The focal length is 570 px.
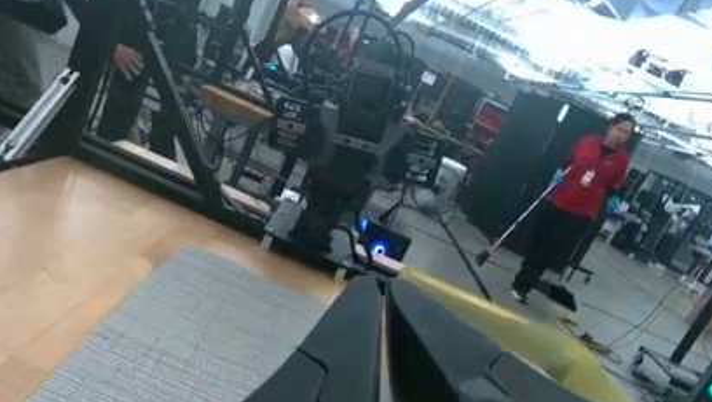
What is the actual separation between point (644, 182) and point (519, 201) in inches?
44.69

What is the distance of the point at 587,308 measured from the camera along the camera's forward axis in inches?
185.46

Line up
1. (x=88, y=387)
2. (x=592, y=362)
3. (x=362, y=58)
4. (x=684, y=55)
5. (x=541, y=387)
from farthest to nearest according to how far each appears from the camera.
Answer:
(x=684, y=55), (x=592, y=362), (x=362, y=58), (x=88, y=387), (x=541, y=387)

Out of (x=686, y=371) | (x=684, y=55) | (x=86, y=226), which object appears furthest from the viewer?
(x=684, y=55)

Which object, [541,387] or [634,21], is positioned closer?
[541,387]

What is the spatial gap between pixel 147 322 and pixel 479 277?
13.189ft

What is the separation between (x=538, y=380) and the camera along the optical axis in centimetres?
6.6

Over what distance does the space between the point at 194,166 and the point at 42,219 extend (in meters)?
0.227

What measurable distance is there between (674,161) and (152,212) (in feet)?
17.707

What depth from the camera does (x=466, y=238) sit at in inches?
207.99

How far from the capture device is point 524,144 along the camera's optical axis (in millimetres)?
5257

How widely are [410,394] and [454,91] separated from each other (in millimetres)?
5362

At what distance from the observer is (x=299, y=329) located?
22.34 inches

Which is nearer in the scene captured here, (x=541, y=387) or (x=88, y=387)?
(x=541, y=387)

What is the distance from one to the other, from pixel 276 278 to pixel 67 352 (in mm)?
304

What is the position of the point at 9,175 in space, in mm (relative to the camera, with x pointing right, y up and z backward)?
(-375, 28, -599)

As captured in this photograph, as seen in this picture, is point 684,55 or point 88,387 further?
point 684,55

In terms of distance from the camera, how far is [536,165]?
17.152 ft

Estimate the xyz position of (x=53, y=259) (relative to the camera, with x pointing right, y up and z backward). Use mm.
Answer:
(-263, -51, -482)

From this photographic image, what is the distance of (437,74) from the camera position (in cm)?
526.5

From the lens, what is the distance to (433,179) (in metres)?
0.620

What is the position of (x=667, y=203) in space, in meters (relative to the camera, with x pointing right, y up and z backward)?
(2.733, -0.025, -5.100)

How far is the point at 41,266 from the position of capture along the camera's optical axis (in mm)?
462
